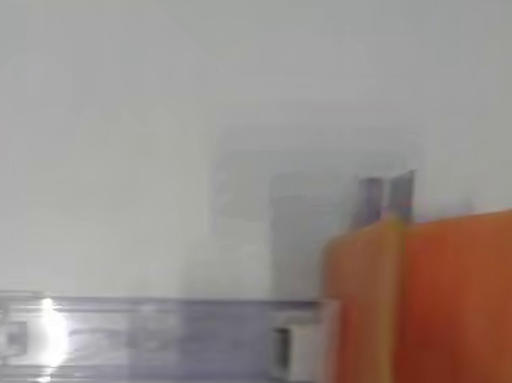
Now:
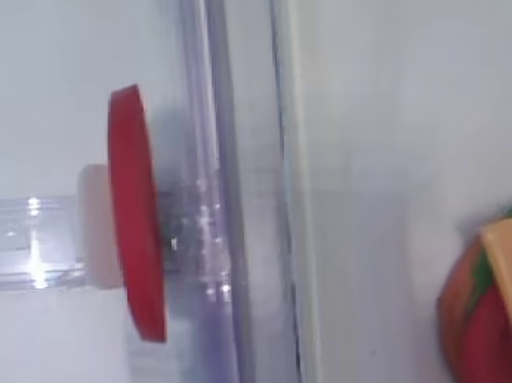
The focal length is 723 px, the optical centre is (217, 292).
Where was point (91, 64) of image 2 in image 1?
out of view
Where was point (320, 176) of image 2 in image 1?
out of view
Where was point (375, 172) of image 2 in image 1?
out of view
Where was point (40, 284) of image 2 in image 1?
out of view
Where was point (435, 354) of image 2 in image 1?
out of view
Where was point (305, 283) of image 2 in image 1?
out of view
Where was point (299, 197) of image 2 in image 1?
out of view
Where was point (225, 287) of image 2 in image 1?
out of view
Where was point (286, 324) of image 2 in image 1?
out of view
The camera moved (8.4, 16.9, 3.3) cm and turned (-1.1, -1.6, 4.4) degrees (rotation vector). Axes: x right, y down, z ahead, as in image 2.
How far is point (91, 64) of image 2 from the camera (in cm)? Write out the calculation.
Match in image 1: out of view, so can't triangulate
Depth by eye ~ 27.2 cm
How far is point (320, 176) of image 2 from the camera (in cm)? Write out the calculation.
Match in image 1: out of view, so can't triangulate
Depth by eye ~ 27.6 cm
